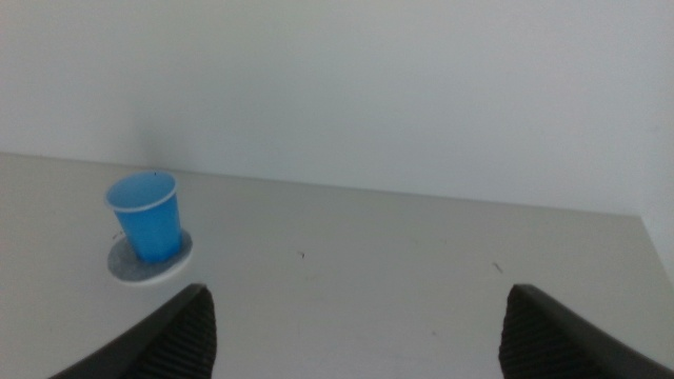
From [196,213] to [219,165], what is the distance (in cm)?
7.9

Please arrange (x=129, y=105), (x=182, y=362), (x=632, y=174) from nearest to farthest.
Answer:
1. (x=182, y=362)
2. (x=632, y=174)
3. (x=129, y=105)

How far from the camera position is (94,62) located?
1.952 ft

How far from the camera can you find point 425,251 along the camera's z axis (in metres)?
0.537

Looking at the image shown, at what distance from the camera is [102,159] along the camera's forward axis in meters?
0.674

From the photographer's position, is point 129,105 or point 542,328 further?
point 129,105

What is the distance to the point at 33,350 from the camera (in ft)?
1.363

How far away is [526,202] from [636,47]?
0.207m

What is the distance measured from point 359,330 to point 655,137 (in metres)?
0.380

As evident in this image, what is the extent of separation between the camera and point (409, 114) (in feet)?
1.819

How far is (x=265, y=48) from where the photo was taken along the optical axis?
54.3cm

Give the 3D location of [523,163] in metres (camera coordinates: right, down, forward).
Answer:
(0.219, -0.029, 0.562)

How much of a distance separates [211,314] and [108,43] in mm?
565

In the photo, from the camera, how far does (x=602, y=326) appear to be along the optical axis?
44.3 cm

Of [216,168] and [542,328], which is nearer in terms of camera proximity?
[542,328]

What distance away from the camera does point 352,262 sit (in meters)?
0.524

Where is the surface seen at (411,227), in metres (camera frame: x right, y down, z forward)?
(0.089, 0.048, 0.573)
